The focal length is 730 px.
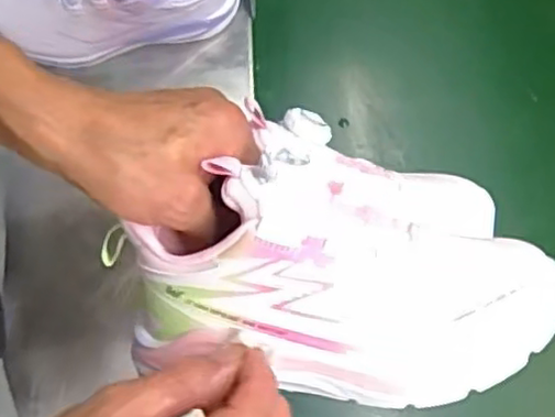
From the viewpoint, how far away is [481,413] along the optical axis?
26.01 inches

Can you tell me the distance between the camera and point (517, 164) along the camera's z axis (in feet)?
2.34

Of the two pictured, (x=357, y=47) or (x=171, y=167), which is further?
(x=357, y=47)

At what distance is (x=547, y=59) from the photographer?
2.410 feet

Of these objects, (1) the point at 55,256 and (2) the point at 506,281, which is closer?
(2) the point at 506,281

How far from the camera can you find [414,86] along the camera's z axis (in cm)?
72.6

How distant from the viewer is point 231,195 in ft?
1.16

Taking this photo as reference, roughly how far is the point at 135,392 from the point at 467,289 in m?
0.15

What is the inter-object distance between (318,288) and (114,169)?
0.11 m

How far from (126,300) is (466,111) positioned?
1.218 ft

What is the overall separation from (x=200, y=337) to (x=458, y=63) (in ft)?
1.57

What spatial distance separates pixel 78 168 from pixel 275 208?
95mm

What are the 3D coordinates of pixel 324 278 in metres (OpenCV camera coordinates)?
(0.021, 0.031, 0.341)

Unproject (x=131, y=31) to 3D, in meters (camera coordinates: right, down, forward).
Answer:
(-0.128, -0.154, 0.622)

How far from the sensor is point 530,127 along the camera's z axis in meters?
0.72

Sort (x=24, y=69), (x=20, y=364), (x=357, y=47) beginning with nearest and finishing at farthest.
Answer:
(x=24, y=69) < (x=20, y=364) < (x=357, y=47)

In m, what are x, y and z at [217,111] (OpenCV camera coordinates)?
(-0.030, -0.048, 0.361)

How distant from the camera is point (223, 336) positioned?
35.3cm

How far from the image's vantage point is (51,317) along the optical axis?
65.3 centimetres

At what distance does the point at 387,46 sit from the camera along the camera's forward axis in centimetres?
72.9

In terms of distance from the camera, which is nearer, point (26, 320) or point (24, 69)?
point (24, 69)

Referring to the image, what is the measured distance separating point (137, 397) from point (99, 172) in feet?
0.34

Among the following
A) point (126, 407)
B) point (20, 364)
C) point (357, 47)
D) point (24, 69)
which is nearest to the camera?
point (126, 407)
